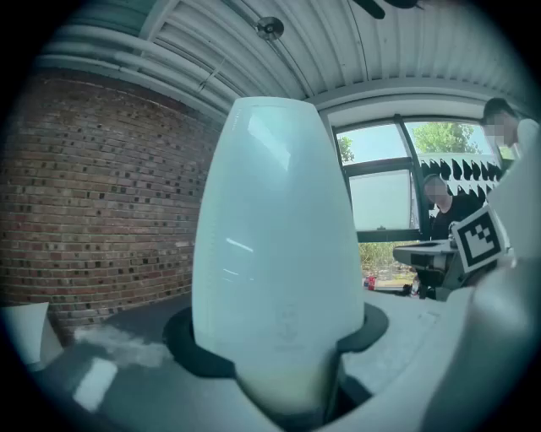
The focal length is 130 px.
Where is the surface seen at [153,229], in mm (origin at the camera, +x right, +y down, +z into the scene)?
(-891, 87, 748)

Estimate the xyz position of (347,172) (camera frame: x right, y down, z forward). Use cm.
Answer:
(89.5, -54.2, 135.8)

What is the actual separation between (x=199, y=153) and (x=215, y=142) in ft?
0.888

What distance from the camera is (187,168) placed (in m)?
0.989

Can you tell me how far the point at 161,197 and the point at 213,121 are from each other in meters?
1.041

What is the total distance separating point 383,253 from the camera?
5.263ft

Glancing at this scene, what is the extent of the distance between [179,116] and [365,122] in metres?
2.146

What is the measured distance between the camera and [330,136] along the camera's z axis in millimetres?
1213

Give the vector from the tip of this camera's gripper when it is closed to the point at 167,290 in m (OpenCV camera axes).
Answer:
(-0.840, 0.531, 0.651)

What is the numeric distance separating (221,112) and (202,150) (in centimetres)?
49.5

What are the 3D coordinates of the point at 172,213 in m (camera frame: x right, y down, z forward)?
(-0.814, -0.030, 0.879)

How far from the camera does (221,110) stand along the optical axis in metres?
1.085

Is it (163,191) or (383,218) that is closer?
(163,191)

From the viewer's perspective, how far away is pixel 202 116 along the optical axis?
1.072 metres

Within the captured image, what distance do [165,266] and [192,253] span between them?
25.3cm

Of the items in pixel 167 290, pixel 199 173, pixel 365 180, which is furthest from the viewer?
pixel 365 180

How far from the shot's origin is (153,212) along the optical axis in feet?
2.475

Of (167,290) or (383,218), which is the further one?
(383,218)

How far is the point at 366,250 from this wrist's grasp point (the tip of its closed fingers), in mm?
2312

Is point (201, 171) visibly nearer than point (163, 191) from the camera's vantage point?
No

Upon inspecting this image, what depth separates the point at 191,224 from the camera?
1015mm

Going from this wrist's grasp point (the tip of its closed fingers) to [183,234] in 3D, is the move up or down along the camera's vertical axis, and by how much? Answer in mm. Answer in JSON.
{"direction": "down", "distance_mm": 88}

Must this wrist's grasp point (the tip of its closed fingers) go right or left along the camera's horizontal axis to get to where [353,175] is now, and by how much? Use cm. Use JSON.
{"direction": "right", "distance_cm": 96.5}

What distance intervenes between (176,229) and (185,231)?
0.084m

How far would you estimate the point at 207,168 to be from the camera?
1167mm

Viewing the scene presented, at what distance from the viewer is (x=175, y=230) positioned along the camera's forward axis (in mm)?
893

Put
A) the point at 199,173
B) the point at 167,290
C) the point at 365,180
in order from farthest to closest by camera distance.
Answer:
the point at 365,180 → the point at 199,173 → the point at 167,290
